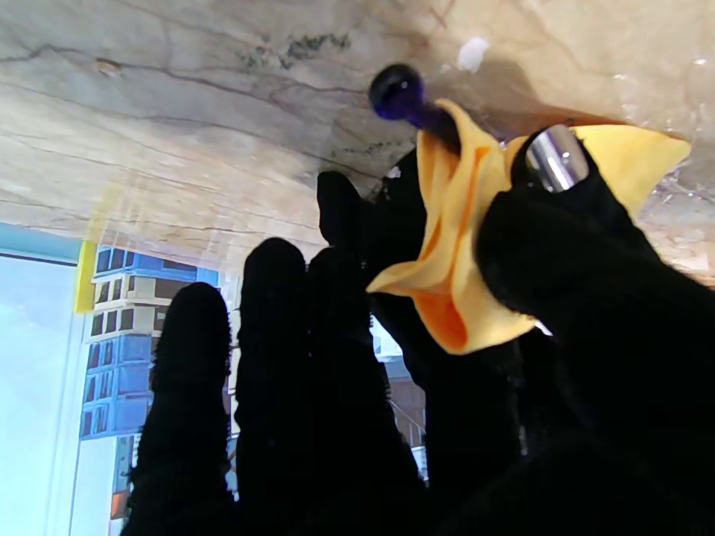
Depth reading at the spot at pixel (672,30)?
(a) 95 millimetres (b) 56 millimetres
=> (a) 95 millimetres
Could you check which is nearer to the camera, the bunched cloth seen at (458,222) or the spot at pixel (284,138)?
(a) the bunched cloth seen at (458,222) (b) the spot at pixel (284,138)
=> (a) the bunched cloth seen at (458,222)
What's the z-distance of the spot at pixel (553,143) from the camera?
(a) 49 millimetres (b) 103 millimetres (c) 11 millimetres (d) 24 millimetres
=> (b) 103 millimetres
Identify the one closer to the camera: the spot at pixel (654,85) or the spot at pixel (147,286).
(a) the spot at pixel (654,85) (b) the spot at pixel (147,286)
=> (a) the spot at pixel (654,85)
